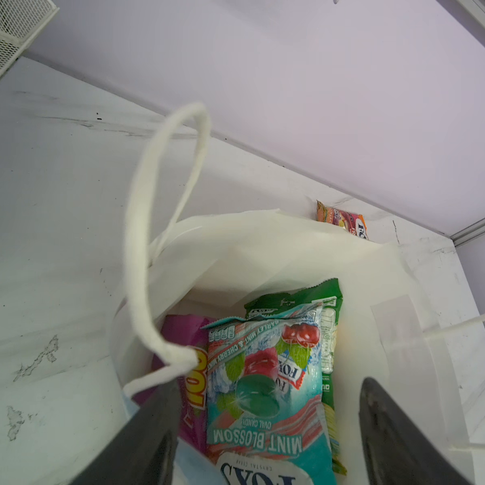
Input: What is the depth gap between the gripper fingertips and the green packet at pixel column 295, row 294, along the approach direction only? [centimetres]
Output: That'd be 19.2 cm.
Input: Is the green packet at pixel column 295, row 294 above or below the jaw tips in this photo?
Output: In the photo, the green packet at pixel column 295, row 294 is above the jaw tips.
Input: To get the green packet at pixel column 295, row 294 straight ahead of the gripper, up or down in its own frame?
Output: Shift down.
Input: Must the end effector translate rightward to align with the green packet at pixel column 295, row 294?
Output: Yes
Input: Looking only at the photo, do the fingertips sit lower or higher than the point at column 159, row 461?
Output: In the photo, the fingertips appear higher than the point at column 159, row 461.
